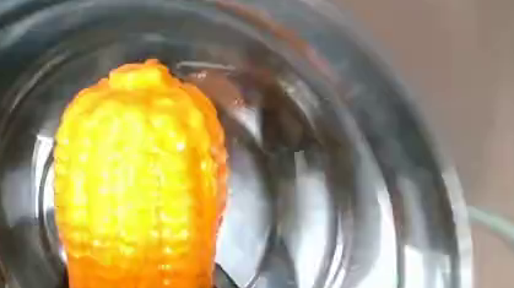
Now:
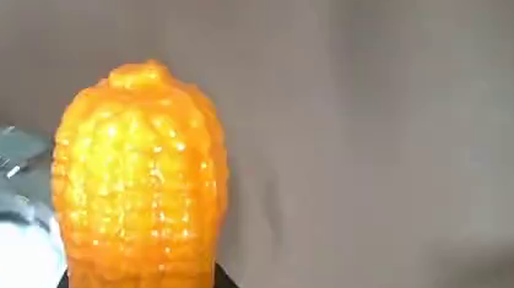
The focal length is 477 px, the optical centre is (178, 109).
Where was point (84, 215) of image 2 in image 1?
moved
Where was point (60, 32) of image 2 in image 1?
out of view
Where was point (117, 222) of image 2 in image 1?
moved
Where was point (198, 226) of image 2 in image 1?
moved
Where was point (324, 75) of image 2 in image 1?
out of view
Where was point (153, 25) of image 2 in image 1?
out of view
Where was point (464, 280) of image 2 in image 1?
out of view
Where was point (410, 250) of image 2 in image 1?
out of view
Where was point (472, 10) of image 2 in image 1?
out of view
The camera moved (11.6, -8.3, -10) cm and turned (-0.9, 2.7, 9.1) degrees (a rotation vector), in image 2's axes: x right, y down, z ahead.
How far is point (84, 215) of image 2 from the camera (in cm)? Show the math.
In image 1: it moved, so can't triangulate
Estimated depth ~ 11.1 cm
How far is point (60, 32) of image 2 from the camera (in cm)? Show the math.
In image 1: out of view, so can't triangulate
Estimated depth ~ 39.0 cm
